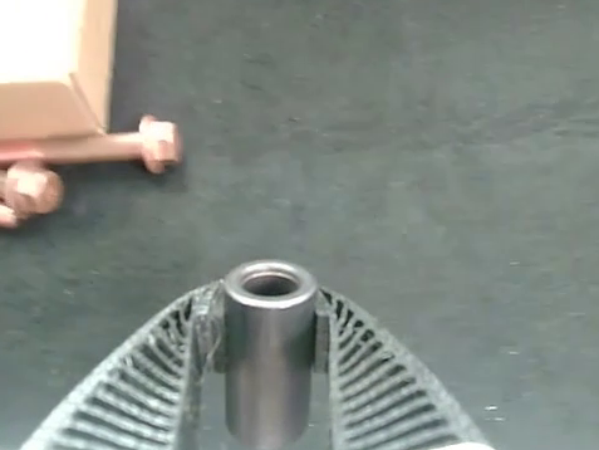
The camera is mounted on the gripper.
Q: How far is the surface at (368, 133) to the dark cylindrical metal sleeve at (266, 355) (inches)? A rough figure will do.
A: 5 inches
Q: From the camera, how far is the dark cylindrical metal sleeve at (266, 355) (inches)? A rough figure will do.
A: 5 inches
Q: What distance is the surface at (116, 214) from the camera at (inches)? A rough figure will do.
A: 8 inches
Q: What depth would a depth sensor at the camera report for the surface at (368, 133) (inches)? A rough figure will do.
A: 9 inches
